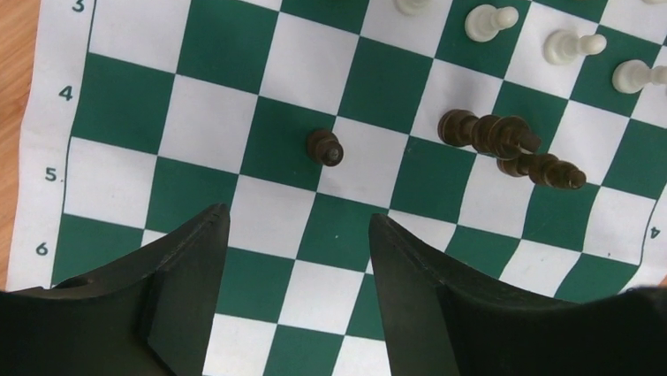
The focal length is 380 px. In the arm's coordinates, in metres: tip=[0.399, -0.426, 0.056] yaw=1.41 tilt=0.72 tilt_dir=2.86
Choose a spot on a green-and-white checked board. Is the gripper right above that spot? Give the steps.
Green-and-white checked board: at (205, 59)
Where the gripper would land: (290, 194)
Error right in the image ~ -0.038 m
Error up in the image ~ 0.061 m
Image right, in the arm's axes = (cos(yaw), sin(yaw)) = (cos(1.41), sin(1.41)) = (0.160, 0.987)
Image up, in the arm's axes = (-sin(yaw), cos(yaw)) = (-0.987, 0.160)
Move = error right * image right + error up * image up = -0.038 * (0.160, 0.987) + 0.061 * (-0.987, 0.160) = (-0.066, -0.028) m
Goal = tip + move = (0.399, -0.426) + (-0.066, -0.028) = (0.333, -0.454) m
Distance to move = sqrt((-0.066)**2 + (-0.028)**2) = 0.072 m
Lined up (within 0.02 m)? 0.072 >= 0.02, so no
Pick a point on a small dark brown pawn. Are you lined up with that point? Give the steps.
Small dark brown pawn: at (324, 149)
Where the gripper would land: (290, 194)
Error right in the image ~ 0.011 m
Error up in the image ~ 0.024 m
Image right, in the arm's axes = (cos(yaw), sin(yaw)) = (cos(1.41), sin(1.41)) = (0.160, 0.987)
Image up, in the arm's axes = (-sin(yaw), cos(yaw)) = (-0.987, 0.160)
Move = error right * image right + error up * image up = 0.011 * (0.160, 0.987) + 0.024 * (-0.987, 0.160) = (-0.022, 0.015) m
Goal = tip + move = (0.399, -0.426) + (-0.022, 0.015) = (0.377, -0.411) m
Distance to move = sqrt((-0.022)**2 + 0.015**2) = 0.027 m
Lined up (within 0.02 m)? 0.027 >= 0.02, so no
